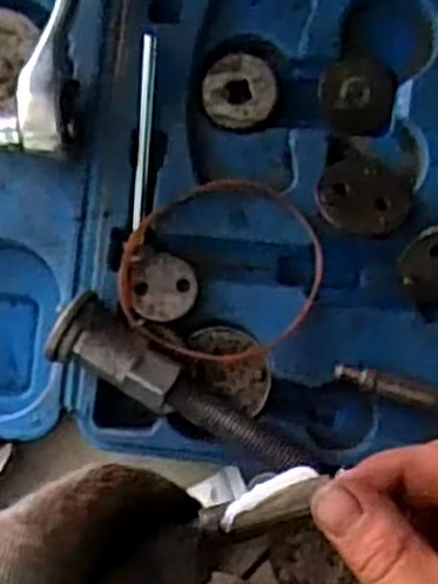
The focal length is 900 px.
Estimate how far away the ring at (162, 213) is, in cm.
39.6
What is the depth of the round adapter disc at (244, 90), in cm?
41.5
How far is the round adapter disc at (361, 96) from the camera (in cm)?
41.6
